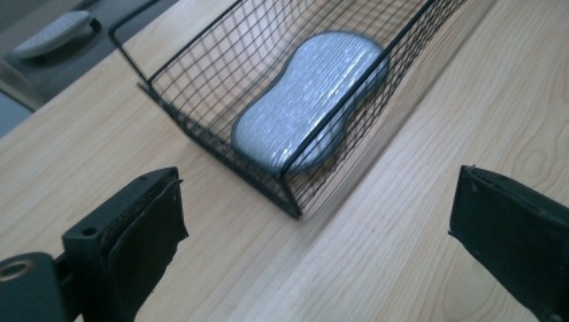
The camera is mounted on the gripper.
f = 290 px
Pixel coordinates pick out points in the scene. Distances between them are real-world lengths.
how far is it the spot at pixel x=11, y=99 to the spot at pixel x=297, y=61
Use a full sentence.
The distance separating the spot at pixel x=11, y=99 and the spot at pixel x=297, y=61 is roughly 127.4 cm.
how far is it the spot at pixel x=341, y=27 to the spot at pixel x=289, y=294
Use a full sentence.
The distance separating the spot at pixel x=341, y=27 and the spot at pixel x=289, y=294 is roughly 28.3 cm.
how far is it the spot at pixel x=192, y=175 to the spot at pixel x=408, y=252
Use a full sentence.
The distance separating the spot at pixel x=192, y=175 and the spot at pixel x=408, y=252 is roughly 19.5 cm.
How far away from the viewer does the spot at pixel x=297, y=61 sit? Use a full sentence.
The spot at pixel x=297, y=61 lies at roughly 28.6 cm from the camera.
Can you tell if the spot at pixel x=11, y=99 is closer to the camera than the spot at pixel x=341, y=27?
no
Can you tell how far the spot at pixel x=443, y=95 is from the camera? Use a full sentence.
Looking through the camera, the spot at pixel x=443, y=95 is about 25.8 cm away.
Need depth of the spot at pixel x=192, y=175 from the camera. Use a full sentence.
Measured from the camera, the spot at pixel x=192, y=175 is 27.5 cm away.
